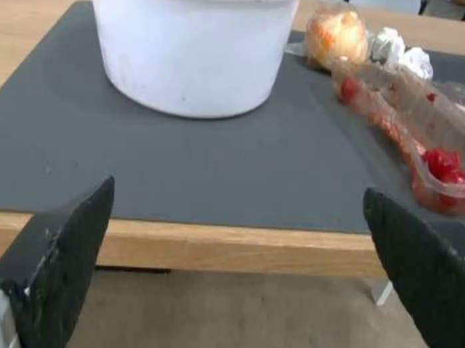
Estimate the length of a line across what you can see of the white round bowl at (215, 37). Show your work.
Real size ≈ 18.6 cm
Edge pixels: (98, 37), (288, 37)
Size in pixels = 288 - 98 = 190 px
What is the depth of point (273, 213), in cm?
25.0
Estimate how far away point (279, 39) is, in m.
0.31
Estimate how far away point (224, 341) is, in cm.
111.8
